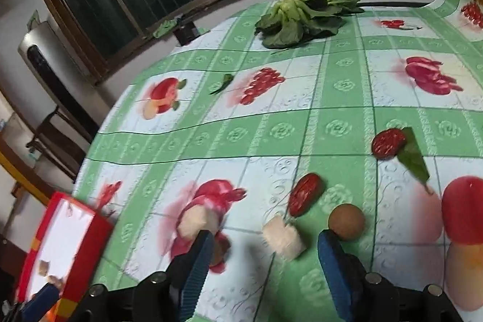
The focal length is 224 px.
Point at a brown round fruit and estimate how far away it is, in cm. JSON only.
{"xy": [346, 222], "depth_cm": 11.3}
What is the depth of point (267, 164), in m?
0.183
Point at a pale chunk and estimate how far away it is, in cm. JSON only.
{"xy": [283, 237], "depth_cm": 11.4}
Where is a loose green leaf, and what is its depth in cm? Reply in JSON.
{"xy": [414, 157], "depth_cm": 13.1}
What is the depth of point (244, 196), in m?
0.172
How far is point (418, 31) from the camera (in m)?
0.244
